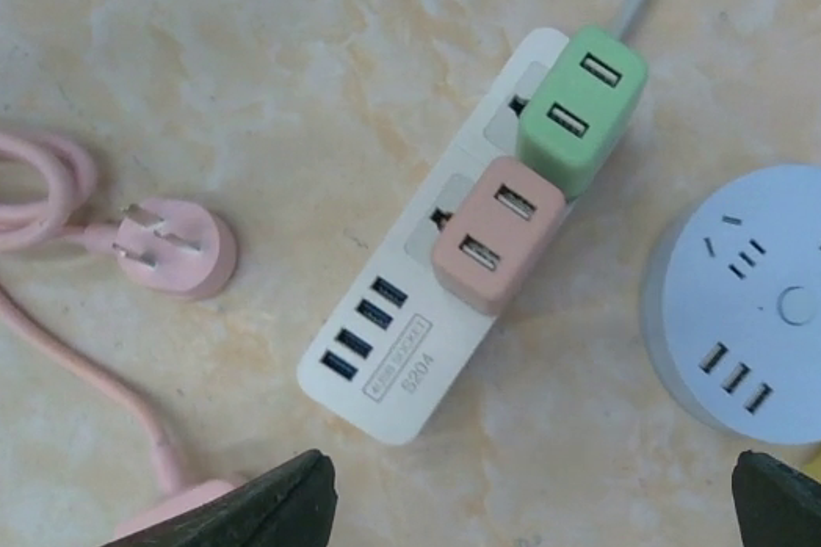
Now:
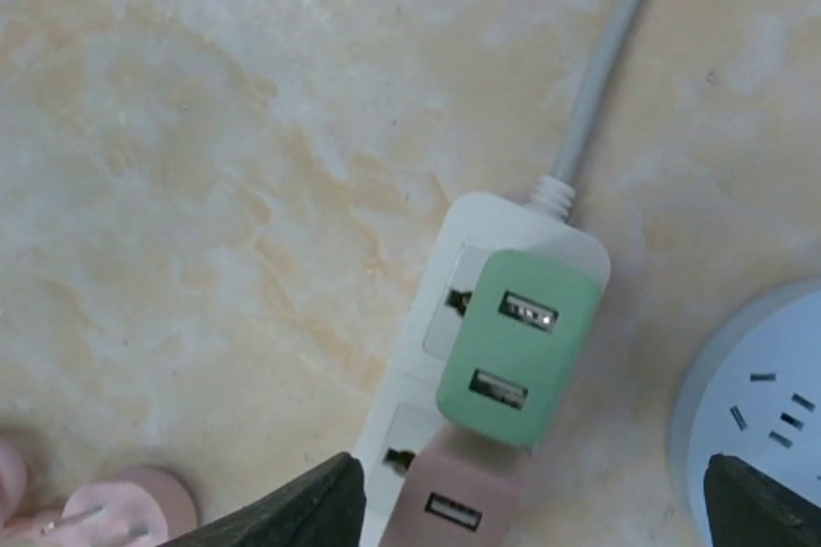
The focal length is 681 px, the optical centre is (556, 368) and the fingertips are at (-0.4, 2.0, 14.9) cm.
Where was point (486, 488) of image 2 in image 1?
[543, 190]
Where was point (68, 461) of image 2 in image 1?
[129, 189]
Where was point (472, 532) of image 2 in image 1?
[525, 221]
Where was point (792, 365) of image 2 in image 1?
[753, 216]
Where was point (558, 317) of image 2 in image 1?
[620, 79]
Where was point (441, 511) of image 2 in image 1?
[504, 202]
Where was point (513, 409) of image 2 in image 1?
[575, 137]
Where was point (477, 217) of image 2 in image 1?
[545, 44]
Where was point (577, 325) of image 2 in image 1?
[629, 93]
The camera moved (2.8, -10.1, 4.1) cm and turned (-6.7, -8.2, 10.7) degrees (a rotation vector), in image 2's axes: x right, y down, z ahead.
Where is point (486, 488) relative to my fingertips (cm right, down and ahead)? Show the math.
Same point in image 1: (543, 190)
Lens distortion: small
Without the rotation = (543, 190) rotated by (6.7, 8.2, -10.7) degrees = (600, 98)
Parallax in y = 98 − 488 = -390 px
Pixels from centre = 98 − 368 = -270 px
Depth = (focal length × move down − pixels from centre × move ahead) / parallax = (681 × (-10.1) − (-270) × 4.1) / (-390) = (-6878.1 − (-1107)) / (-390) = -5771.1 / (-390) = 14.8 cm
Right of the camera = (x − centre x) × depth / focal length = (486 − 556) × 14.8 / 681 = -1.5 cm
Down from the camera = (y − centre y) × depth / focal length = (488 − 368) × 14.8 / 681 = 2.6 cm
From the fingertips = (right, down, depth) − fingertips = (-1.5, 2.6, 14.8) − (-0.4, 2.0, 14.9) = (-1.1, 0.6, -0.1) cm
Between the fingers? yes
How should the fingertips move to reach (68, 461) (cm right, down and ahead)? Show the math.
Same point in image 1: (129, 189)
Lens distortion: small
Without the rotation = (129, 189) rotated by (6.7, 8.2, -10.7) degrees = (213, 190)
Parallax in y = 190 − 461 = -271 px
Pixels from centre = 190 − 368 = -178 px
Depth = (focal length × move down − pixels from centre × move ahead) / parallax = (681 × (-10.1) − (-178) × 4.1) / (-271) = (-6878.1 − (-729.8)) / (-271) = -6148.3 / (-271) = 22.7 cm
Right of the camera ≈ -16.5 cm
Down from the camera ≈ 3.2 cm
From the fingertips = (right, down, depth) − fingertips = (-16.5, 3.2, 22.7) − (-0.4, 2.0, 14.9) = (-16.1, 1.2, 7.8) cm
Between the fingers? no
